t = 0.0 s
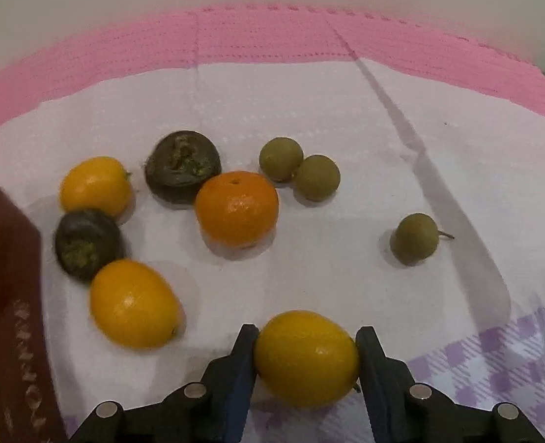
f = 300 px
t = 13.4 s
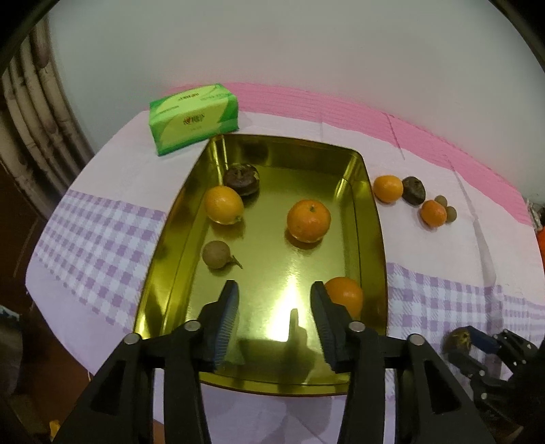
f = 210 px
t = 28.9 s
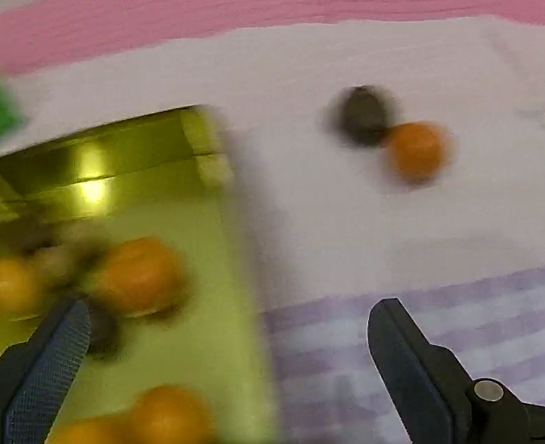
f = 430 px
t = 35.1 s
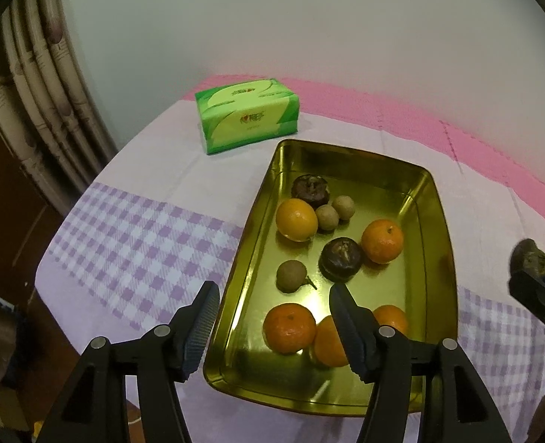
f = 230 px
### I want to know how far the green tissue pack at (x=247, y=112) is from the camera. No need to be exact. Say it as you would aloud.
Two hundred eighty-one millimetres

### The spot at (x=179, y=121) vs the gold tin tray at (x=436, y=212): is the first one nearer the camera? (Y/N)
N

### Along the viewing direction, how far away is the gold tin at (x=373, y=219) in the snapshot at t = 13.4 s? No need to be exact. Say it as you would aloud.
One hundred eighty millimetres

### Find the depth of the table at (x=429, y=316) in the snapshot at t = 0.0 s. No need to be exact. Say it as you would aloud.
One hundred thirty-nine millimetres

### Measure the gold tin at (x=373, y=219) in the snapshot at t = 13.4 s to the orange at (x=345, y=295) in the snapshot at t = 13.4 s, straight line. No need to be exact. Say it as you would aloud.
Eighty millimetres

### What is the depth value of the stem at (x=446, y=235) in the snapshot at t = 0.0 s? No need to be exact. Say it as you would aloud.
One hundred sixty-one millimetres

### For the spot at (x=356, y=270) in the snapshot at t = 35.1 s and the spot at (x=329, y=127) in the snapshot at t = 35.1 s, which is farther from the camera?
The spot at (x=329, y=127) in the snapshot at t = 35.1 s

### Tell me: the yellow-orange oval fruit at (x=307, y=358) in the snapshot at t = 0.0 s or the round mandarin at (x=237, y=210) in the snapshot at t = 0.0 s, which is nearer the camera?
The yellow-orange oval fruit

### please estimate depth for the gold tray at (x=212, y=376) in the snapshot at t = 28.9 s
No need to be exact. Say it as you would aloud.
Two hundred nineteen millimetres

